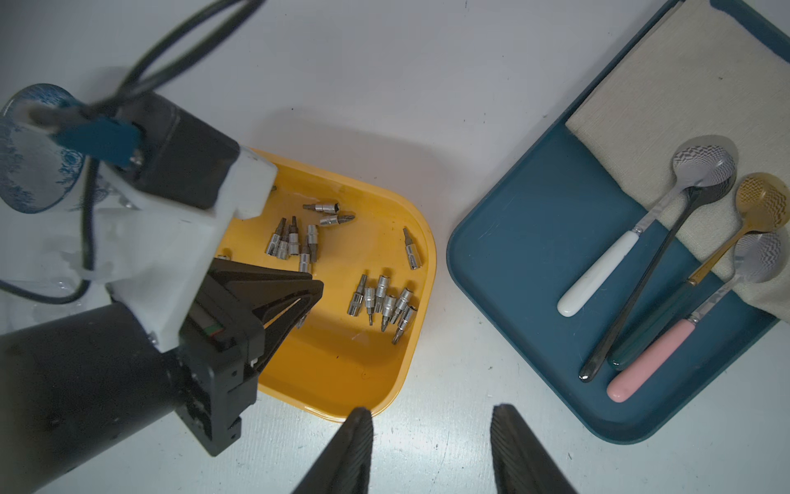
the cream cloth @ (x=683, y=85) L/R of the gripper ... right
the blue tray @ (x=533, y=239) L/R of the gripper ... right
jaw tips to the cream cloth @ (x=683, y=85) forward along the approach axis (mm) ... 196
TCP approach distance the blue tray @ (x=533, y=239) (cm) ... 16.8
